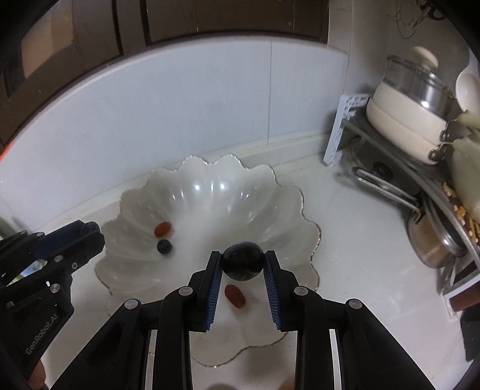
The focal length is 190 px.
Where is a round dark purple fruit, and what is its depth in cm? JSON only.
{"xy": [242, 262], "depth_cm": 11.0}
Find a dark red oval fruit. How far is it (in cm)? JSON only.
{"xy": [234, 294], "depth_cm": 20.5}
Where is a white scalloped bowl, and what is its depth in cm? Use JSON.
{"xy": [219, 205], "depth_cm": 29.7}
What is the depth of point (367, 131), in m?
0.24
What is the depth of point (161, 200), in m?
0.28
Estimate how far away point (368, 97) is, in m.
0.26
